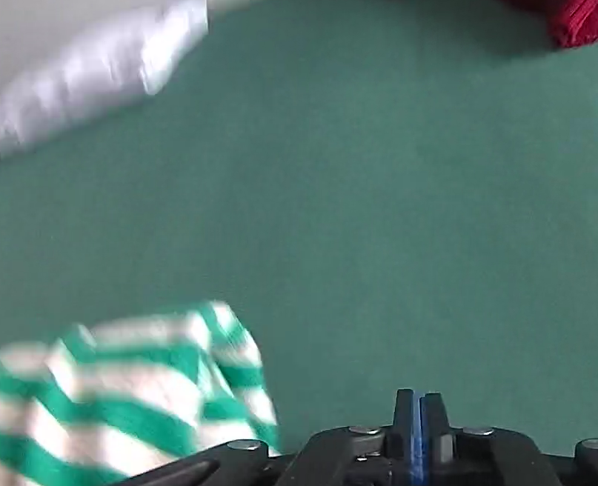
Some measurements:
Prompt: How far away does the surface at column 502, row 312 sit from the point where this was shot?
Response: 19.1 cm

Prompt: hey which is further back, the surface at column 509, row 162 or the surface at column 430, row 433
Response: The surface at column 509, row 162

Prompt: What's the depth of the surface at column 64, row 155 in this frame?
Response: 51.4 cm

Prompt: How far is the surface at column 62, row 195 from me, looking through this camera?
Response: 44.1 cm

